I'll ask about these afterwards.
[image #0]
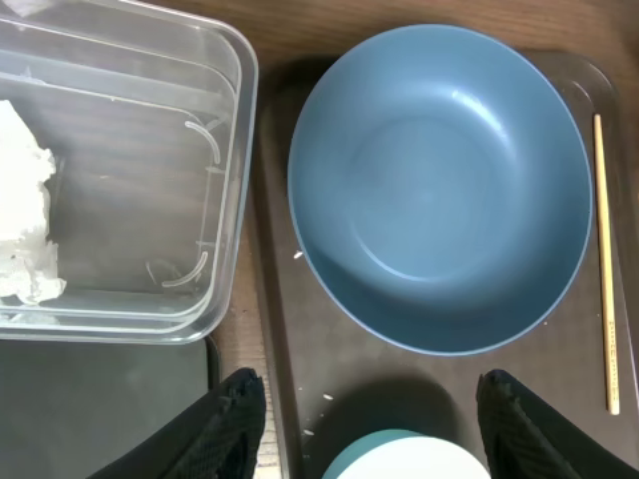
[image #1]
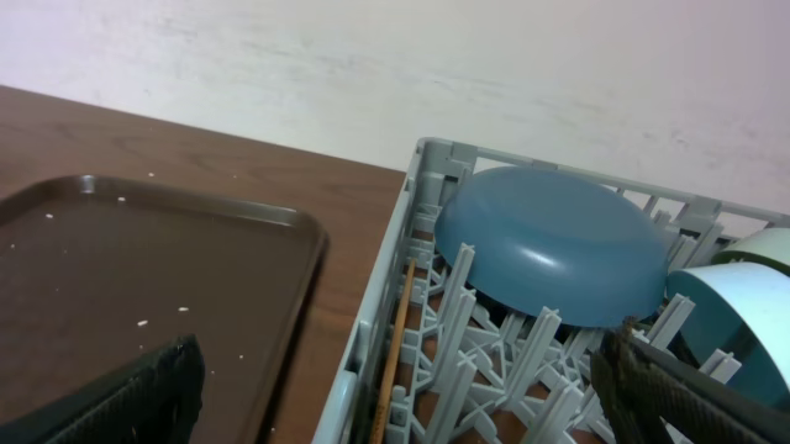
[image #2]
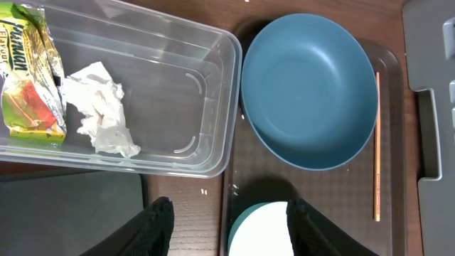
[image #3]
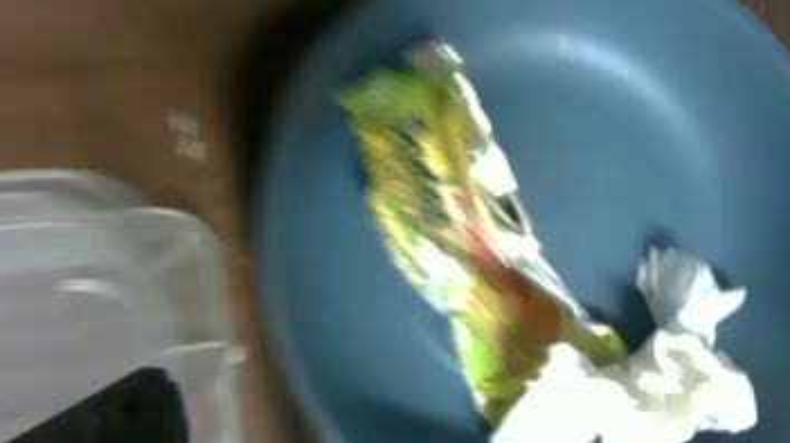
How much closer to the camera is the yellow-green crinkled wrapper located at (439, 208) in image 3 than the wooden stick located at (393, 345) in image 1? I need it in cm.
4.5cm
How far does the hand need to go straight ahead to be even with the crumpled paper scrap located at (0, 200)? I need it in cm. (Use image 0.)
Approximately 12.9cm
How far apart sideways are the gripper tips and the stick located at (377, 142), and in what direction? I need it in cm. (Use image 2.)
24.1cm right
